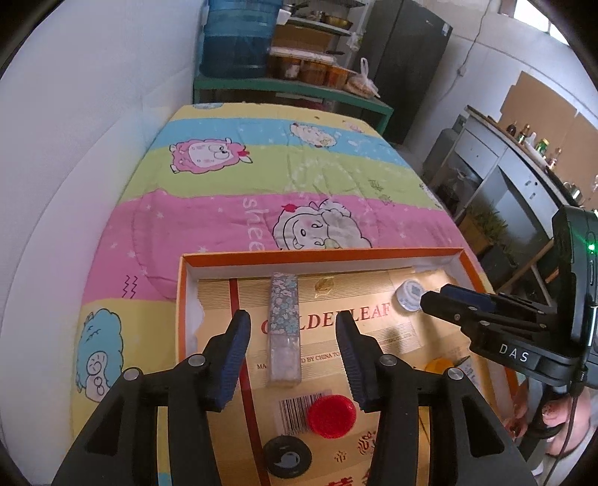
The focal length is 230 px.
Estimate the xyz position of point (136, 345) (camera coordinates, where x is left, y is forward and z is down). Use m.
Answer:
(0.114, 0.128, 0.065)

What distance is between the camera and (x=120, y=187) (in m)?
0.220

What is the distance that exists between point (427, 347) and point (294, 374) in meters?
0.130

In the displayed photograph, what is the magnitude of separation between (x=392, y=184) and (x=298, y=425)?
1.166 feet

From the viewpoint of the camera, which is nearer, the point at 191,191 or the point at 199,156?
the point at 191,191

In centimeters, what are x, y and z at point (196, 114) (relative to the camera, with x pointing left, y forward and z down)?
(20.5, 38.3, -29.4)

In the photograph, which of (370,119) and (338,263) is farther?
(370,119)

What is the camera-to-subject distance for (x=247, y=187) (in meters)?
0.256

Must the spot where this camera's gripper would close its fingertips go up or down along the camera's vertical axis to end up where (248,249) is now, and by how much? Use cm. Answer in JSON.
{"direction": "up", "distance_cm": 4.0}

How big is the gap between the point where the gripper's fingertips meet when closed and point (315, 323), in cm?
4.6

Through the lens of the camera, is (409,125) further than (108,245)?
Yes

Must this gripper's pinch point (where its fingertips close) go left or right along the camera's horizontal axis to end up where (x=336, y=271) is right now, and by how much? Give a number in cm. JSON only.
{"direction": "right", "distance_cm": 3.7}

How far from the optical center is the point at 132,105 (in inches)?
8.10

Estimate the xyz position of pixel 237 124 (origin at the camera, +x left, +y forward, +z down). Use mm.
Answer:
(106, 368, -242)

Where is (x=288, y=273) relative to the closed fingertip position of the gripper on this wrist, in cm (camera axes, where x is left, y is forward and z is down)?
(0.4, 4.1, -2.1)

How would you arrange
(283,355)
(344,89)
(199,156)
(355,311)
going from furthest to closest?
(344,89) → (199,156) → (355,311) → (283,355)

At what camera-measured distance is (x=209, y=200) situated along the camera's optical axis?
0.761ft

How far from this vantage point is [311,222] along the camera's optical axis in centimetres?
23.8

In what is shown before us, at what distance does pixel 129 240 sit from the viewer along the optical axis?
0.179m

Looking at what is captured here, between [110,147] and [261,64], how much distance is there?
73.9 cm

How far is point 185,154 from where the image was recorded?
0.917ft

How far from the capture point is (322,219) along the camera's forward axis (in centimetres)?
24.5

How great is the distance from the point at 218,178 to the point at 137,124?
0.174 metres

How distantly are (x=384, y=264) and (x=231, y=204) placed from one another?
0.167m

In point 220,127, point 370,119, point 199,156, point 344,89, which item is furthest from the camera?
point 370,119

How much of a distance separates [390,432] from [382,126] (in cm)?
109.6

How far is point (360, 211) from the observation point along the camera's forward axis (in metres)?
0.271
